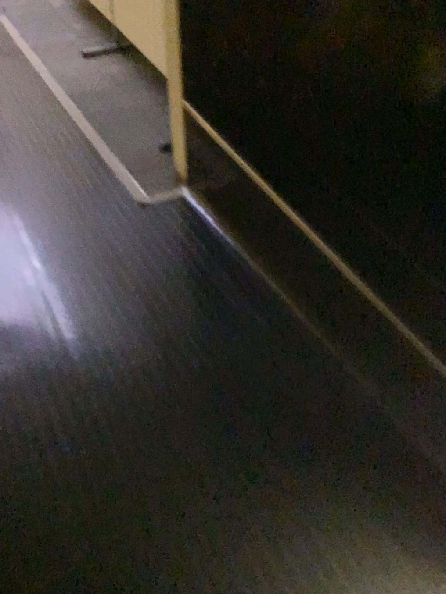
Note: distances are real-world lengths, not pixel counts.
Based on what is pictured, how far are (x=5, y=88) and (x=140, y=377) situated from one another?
2.42 metres

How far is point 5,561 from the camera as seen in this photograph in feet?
4.61

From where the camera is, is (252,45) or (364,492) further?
(252,45)

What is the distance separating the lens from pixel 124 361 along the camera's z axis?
1871 millimetres

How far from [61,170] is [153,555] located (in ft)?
5.88

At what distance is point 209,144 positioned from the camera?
2289 millimetres

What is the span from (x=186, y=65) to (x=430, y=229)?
48.0 inches

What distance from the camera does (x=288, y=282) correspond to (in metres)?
2.02

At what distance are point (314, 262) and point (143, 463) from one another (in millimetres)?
666

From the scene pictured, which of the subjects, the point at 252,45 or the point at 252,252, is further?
the point at 252,252

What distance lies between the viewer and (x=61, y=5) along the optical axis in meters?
4.71

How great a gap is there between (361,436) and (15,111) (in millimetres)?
2496

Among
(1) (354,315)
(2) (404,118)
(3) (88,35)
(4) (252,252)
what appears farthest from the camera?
(3) (88,35)

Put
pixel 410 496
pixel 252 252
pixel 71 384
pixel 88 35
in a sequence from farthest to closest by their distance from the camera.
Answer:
pixel 88 35 > pixel 252 252 > pixel 71 384 > pixel 410 496

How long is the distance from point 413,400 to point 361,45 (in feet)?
2.49

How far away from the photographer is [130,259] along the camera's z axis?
2269 millimetres

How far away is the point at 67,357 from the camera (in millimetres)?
1893

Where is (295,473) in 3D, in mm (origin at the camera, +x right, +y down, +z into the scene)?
(160, 391, 1554)

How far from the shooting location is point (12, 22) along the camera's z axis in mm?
4460

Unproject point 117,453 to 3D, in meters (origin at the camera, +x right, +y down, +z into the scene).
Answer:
(-0.24, 0.36, 1.62)

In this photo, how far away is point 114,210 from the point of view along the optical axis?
8.33 feet

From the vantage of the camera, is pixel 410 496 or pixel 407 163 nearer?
pixel 407 163

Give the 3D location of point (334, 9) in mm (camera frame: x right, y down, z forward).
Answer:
(221, -570, 1414)
